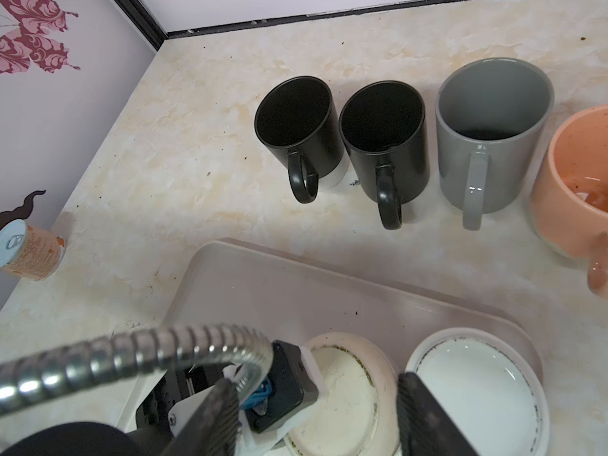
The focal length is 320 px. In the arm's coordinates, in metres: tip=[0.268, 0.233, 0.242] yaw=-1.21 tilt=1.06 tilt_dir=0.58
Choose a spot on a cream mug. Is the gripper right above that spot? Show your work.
Cream mug: at (342, 413)
Where the gripper would land: (387, 405)
Gap right in the image ≈ -0.028 m
Gap up in the image ≈ -0.004 m
Image right, in the arm's axes = (cos(yaw), sin(yaw)) = (cos(-1.21), sin(-1.21)) = (0.353, -0.936)
Image up, in the arm's axes = (-sin(yaw), cos(yaw)) = (0.936, 0.353)
Move = gap right × image right + gap up × image up = -0.028 × (0.353, -0.936) + (-0.004) × (0.936, 0.353) = (-0.014, 0.025) m
Target = tip + move = (0.268, 0.233) + (-0.014, 0.025) = (0.254, 0.258) m
Length of the move = √((-0.014)² + 0.025²) = 0.029 m
Lined up (within 0.02 m)? 0.029 ≥ 0.02, so no
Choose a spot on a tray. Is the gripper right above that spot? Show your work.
Tray: at (266, 283)
Where the gripper would land: (387, 405)
Gap right in the image ≈ -0.140 m
Gap up in the image ≈ 0.120 m
Image right, in the arm's axes = (cos(yaw), sin(yaw)) = (cos(-1.21), sin(-1.21)) = (0.353, -0.936)
Image up, in the arm's axes = (-sin(yaw), cos(yaw)) = (0.936, 0.353)
Move = gap right × image right + gap up × image up = -0.140 × (0.353, -0.936) + 0.120 × (0.936, 0.353) = (0.063, 0.173) m
Target = tip + move = (0.268, 0.233) + (0.063, 0.173) = (0.331, 0.406) m
Length of the move = √(0.063² + 0.173²) = 0.184 m
Lined up (within 0.02 m)? 0.184 ≥ 0.02, so no
